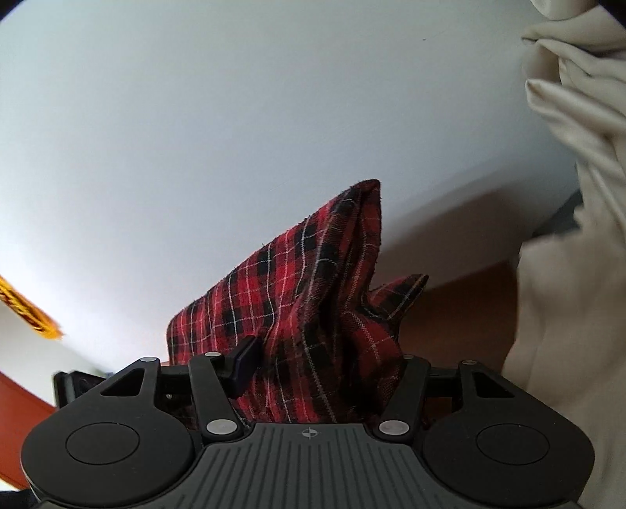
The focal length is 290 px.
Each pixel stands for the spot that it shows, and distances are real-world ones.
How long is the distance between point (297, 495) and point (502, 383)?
66 mm

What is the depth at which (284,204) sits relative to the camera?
305 mm

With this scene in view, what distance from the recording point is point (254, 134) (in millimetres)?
241

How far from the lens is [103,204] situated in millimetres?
371

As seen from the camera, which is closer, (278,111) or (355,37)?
(355,37)

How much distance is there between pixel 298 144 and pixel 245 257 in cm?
19.8

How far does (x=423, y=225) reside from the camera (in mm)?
280

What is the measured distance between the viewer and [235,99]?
0.214 metres

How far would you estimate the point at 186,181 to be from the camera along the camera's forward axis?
305 mm

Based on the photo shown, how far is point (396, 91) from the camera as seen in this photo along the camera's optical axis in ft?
0.593

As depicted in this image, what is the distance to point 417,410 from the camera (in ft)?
0.207

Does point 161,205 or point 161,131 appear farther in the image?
point 161,205

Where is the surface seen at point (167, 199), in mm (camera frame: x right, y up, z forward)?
(-188, 96, 337)

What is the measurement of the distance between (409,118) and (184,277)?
0.441 meters

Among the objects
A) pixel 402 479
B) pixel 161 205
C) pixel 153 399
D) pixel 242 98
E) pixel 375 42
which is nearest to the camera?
pixel 402 479

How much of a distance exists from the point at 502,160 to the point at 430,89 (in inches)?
3.48

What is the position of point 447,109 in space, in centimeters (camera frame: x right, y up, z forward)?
(10.4, 12.6, 17.9)

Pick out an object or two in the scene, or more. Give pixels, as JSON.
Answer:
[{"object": "cream garment", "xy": [579, 235]}]
